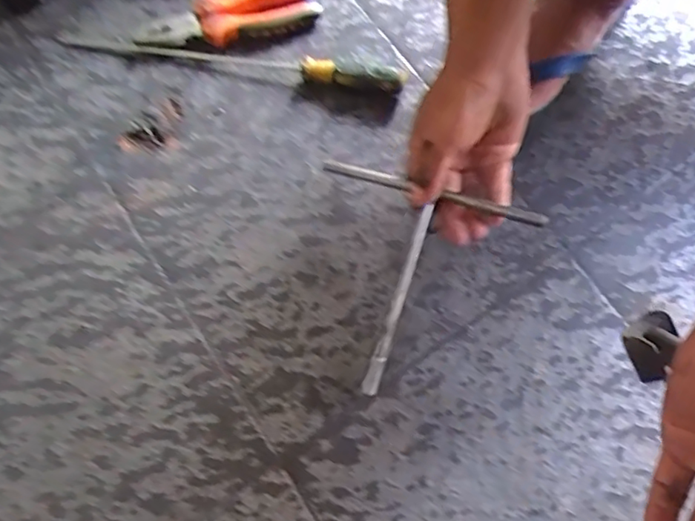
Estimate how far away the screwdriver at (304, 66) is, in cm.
54.9
